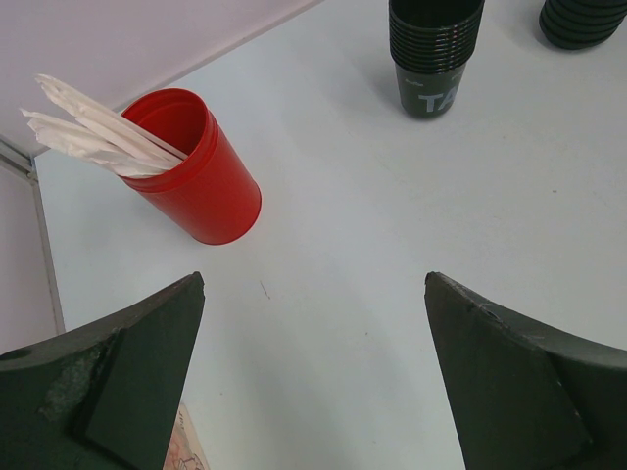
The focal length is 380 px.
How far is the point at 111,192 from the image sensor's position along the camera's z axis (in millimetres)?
546

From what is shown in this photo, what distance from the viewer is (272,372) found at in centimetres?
40.1

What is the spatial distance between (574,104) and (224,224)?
1.436ft

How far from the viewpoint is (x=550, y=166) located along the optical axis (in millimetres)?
428

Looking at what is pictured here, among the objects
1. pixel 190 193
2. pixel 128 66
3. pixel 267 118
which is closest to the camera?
pixel 190 193

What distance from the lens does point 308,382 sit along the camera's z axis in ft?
1.282

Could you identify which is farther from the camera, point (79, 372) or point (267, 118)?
point (267, 118)

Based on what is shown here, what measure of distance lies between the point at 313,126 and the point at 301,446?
0.383 meters

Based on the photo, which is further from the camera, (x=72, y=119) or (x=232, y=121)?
(x=72, y=119)

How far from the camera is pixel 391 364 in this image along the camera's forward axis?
0.381 meters

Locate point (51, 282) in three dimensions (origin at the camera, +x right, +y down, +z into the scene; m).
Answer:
(-0.358, 0.060, 0.511)

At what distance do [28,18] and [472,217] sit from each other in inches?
23.53

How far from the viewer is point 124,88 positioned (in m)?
0.610

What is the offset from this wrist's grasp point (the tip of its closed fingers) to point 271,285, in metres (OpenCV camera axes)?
(-0.050, 0.037, 0.291)

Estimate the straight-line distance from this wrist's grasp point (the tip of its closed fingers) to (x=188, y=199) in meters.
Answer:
0.260

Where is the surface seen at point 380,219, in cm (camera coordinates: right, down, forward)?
(7.4, -2.1, 44.5)

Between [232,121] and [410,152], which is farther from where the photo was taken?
[232,121]

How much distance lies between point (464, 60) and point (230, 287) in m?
0.354

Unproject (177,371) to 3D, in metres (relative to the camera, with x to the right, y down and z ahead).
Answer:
(-0.045, 0.043, 0.123)

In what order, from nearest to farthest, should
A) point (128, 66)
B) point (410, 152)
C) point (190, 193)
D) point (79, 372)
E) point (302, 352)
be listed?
point (79, 372) → point (190, 193) → point (302, 352) → point (410, 152) → point (128, 66)

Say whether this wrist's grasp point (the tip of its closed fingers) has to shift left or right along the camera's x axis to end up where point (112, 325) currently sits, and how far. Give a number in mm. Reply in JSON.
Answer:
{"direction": "left", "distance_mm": 49}

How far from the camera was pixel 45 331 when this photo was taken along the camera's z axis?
1.547 feet

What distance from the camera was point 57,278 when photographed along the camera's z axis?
508 mm

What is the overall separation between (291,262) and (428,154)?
0.212 metres

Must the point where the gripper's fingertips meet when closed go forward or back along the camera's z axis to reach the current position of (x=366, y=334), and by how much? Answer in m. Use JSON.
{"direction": "forward", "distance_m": 0.248}

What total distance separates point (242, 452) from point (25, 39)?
57.7cm

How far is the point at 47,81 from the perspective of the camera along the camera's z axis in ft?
1.001
